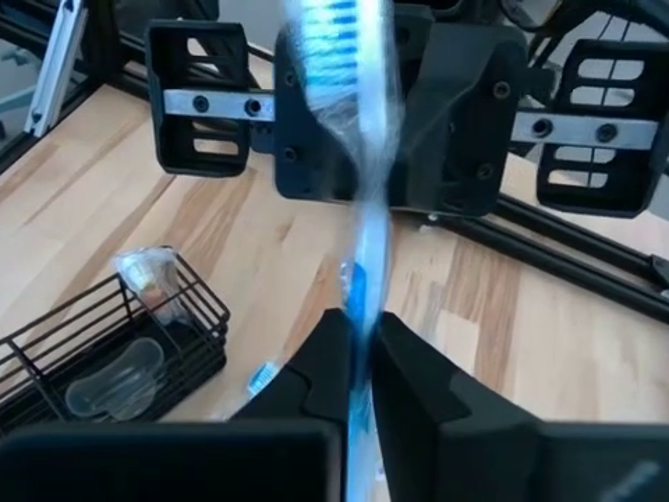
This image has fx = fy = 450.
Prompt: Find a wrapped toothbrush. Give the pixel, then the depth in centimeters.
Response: (344, 84), 10.6 cm

